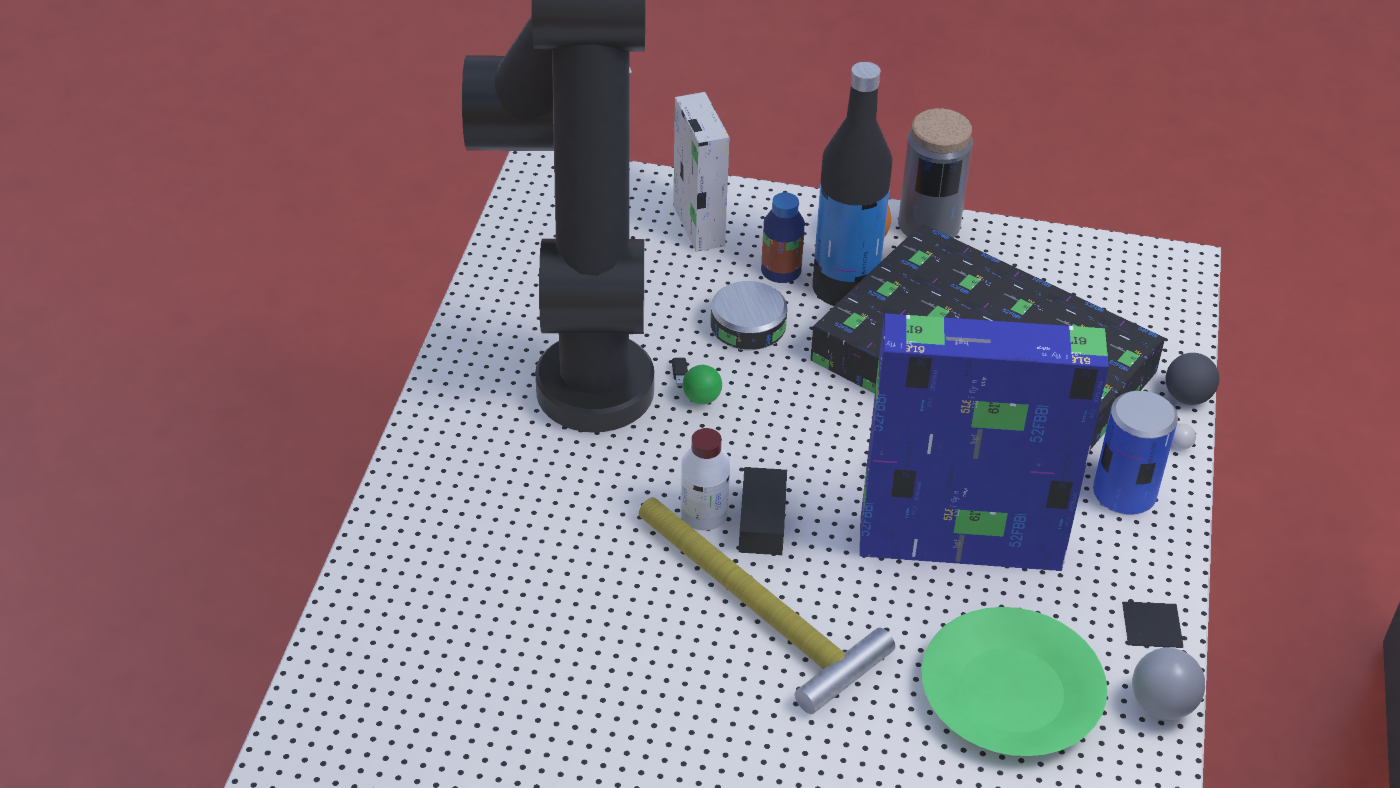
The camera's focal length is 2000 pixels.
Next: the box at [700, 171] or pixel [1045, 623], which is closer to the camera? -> pixel [1045, 623]
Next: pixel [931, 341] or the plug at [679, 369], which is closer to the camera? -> pixel [931, 341]
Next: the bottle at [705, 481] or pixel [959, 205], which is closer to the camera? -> the bottle at [705, 481]
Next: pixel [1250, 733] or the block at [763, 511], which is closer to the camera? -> the block at [763, 511]
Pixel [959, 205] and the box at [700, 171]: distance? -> 0.31 m
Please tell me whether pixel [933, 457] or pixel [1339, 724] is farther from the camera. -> pixel [1339, 724]
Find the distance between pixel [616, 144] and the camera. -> 1.95 m
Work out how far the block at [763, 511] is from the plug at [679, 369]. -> 0.24 m
